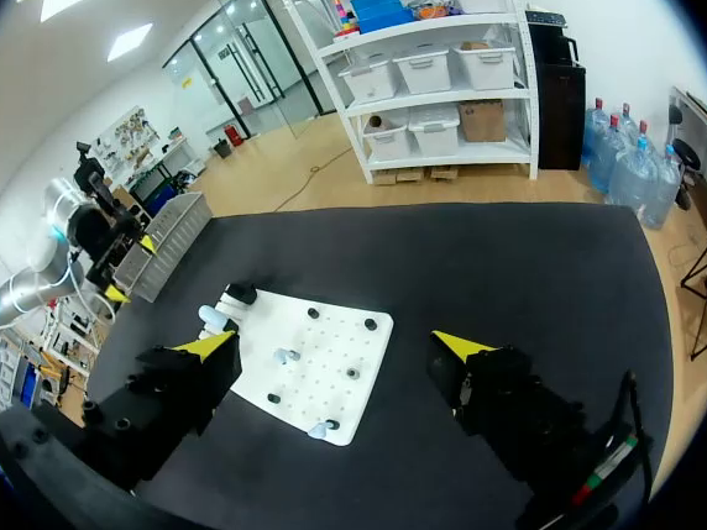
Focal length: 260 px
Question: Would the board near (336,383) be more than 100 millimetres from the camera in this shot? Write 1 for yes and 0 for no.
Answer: 1

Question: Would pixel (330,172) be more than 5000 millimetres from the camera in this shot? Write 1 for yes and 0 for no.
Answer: 0

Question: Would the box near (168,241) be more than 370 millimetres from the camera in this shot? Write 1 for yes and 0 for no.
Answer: 1

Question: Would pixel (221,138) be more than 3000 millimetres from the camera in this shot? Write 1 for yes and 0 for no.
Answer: 1

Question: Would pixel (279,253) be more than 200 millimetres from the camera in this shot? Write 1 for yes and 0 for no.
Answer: 1

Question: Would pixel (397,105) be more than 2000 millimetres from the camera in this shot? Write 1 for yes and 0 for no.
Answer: 0

